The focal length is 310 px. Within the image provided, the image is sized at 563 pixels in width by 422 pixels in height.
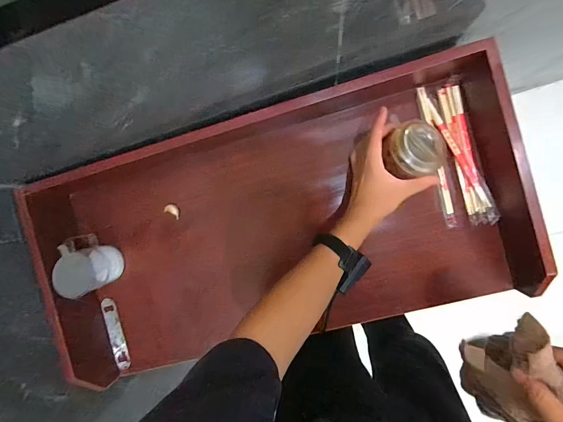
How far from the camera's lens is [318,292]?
1.373 ft

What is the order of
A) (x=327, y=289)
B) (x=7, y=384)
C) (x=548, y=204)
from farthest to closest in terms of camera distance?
(x=548, y=204)
(x=7, y=384)
(x=327, y=289)

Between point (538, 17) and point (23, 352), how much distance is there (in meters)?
1.965

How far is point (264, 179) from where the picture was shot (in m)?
0.628

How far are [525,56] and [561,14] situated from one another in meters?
0.172

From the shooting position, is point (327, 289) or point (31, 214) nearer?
point (327, 289)

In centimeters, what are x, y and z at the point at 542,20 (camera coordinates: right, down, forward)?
(109.2, -79.7, 124.5)

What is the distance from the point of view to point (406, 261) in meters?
0.573

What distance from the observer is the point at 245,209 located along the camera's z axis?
639mm

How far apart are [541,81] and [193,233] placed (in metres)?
1.620

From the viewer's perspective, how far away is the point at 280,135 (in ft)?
1.972

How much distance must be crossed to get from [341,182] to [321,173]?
4.3cm

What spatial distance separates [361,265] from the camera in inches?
19.75

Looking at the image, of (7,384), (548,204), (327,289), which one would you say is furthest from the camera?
(548,204)

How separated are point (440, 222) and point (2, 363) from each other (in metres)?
0.767

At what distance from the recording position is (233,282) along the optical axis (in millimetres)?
657

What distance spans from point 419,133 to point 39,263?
68.6cm

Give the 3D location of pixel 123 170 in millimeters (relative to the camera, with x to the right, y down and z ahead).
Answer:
(-287, -74, 568)

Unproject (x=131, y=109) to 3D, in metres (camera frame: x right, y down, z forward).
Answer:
(-0.195, -0.133, 0.403)

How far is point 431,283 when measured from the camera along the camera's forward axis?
57.5cm

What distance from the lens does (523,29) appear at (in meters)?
1.282

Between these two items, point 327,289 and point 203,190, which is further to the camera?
point 203,190

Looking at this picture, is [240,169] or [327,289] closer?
[327,289]
